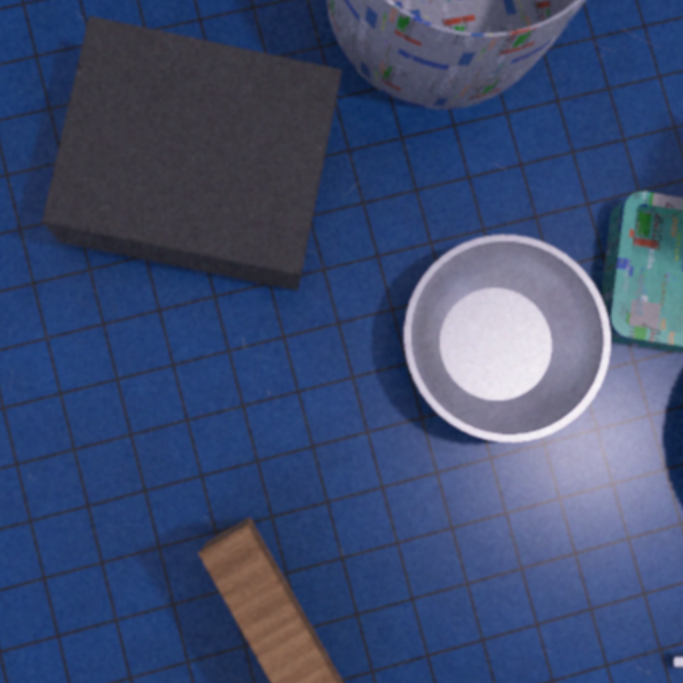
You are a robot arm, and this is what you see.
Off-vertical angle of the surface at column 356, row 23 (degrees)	3°
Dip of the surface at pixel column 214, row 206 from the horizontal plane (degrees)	0°
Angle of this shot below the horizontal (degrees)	80°
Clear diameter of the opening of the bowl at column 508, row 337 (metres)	0.103 metres
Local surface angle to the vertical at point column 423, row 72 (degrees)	3°
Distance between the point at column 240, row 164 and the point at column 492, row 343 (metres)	0.166 metres
